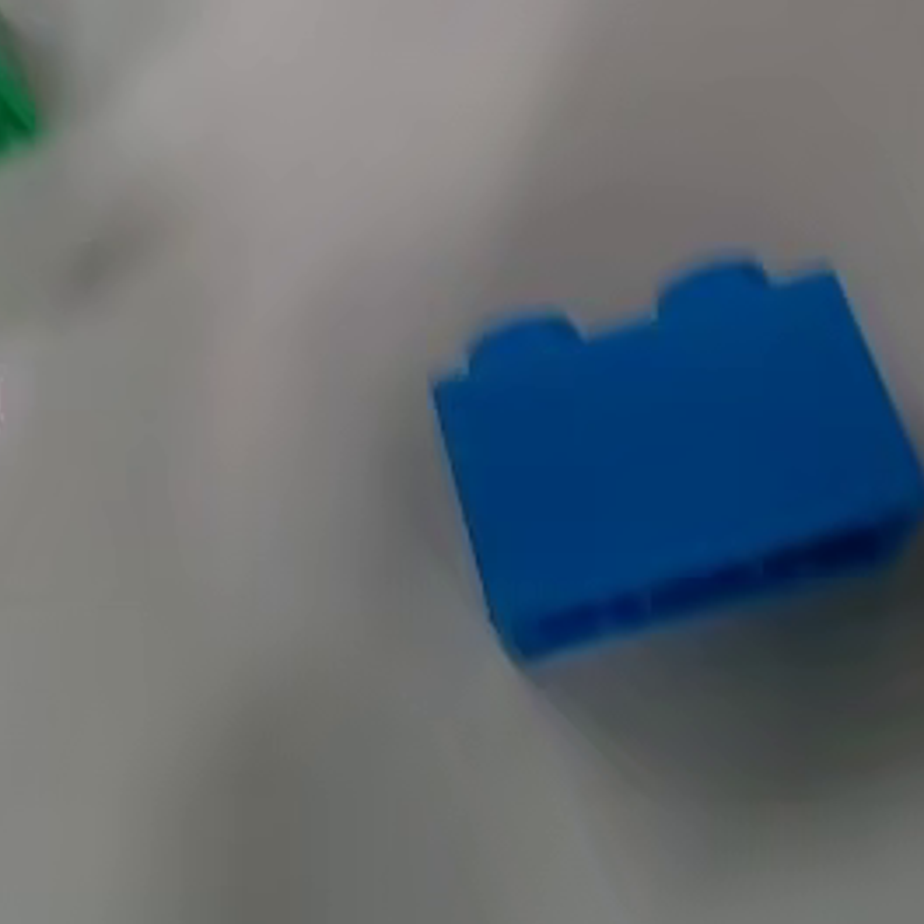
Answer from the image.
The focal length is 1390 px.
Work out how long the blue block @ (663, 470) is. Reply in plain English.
My estimate is 33 mm.

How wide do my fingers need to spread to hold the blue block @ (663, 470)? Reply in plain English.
I'd say 23 mm.

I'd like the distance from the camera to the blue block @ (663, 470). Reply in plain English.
Roughly 107 mm.

